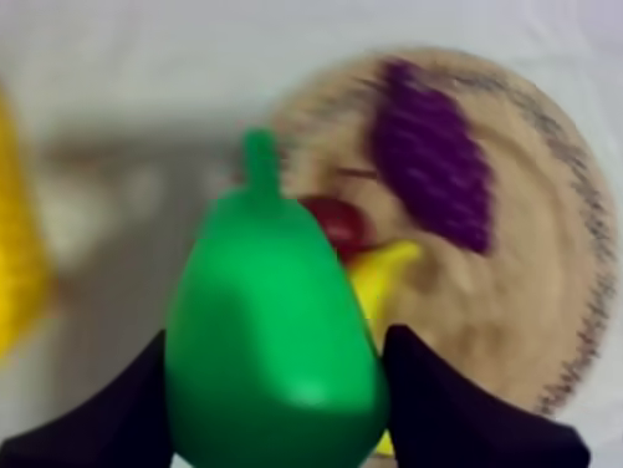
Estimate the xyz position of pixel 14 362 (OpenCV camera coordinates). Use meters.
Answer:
(-0.245, 0.107, 0.333)

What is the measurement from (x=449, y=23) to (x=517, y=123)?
0.097 meters

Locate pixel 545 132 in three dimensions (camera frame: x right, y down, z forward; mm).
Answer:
(188, -81, 347)

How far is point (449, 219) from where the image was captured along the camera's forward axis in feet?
1.023

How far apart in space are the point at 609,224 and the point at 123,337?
0.406m

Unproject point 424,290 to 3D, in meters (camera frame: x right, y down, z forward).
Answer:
(0.085, 0.042, 0.353)

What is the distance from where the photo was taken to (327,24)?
1.121 feet

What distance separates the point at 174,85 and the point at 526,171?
0.912ft

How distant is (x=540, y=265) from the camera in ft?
1.171

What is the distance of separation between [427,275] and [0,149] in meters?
0.320

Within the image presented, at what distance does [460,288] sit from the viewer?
1.163 ft

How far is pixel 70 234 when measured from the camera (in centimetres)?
33.4

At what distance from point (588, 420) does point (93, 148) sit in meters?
0.490

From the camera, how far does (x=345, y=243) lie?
30.2 cm

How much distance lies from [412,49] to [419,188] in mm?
117

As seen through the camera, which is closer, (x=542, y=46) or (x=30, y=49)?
(x=30, y=49)

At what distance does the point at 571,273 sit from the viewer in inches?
14.04

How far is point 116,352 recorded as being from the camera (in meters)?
0.340

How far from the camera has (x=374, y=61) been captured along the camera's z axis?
0.332 m
